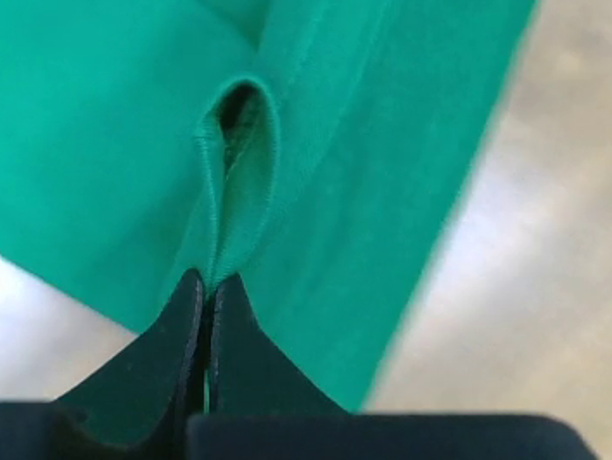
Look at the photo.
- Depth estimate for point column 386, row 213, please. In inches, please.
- about 8 in
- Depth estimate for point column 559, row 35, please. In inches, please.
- about 10 in
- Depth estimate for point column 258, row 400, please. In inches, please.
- about 3 in
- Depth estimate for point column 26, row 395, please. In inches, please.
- about 9 in
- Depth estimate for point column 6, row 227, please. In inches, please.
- about 8 in
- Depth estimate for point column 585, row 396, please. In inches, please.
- about 10 in
